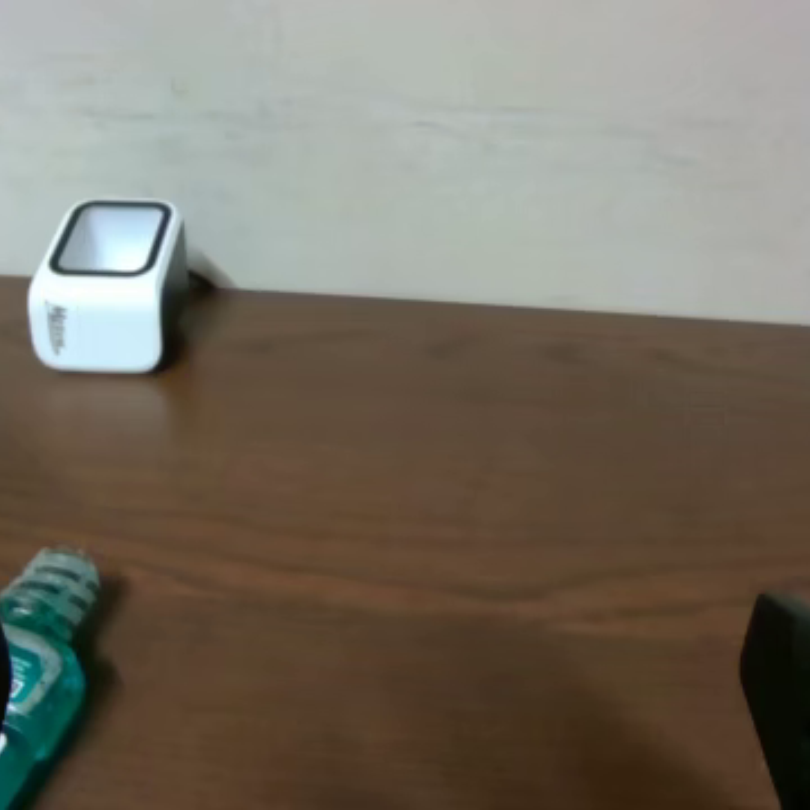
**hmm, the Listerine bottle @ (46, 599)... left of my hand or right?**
left

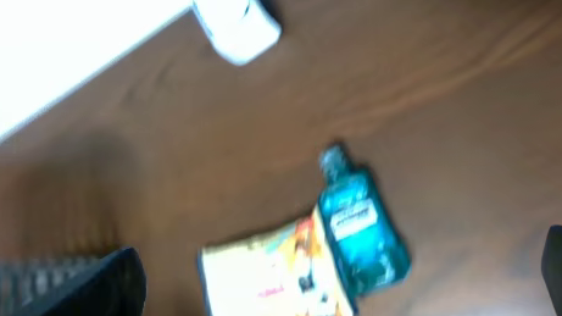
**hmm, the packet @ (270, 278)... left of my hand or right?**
left

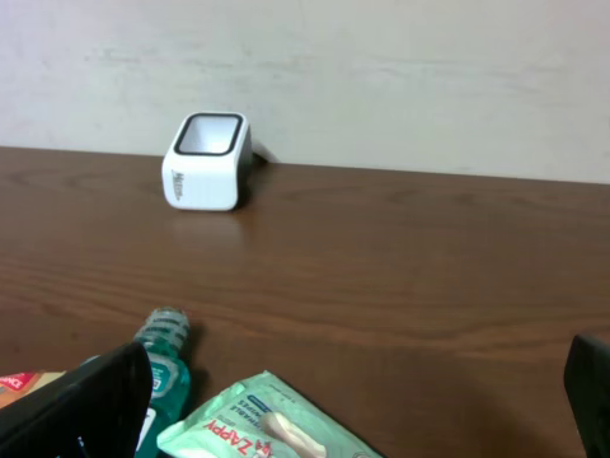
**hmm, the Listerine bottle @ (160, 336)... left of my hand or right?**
left

